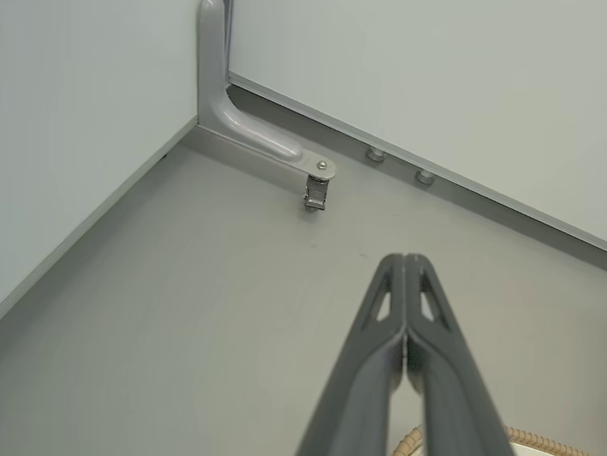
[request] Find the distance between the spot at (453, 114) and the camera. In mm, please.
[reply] 636 mm
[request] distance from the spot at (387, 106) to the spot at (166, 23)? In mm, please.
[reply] 330 mm
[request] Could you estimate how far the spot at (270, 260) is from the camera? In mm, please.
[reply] 568 mm
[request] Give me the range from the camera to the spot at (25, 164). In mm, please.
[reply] 398 mm
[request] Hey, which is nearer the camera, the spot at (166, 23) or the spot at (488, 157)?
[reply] the spot at (166, 23)
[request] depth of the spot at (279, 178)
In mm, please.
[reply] 660 mm
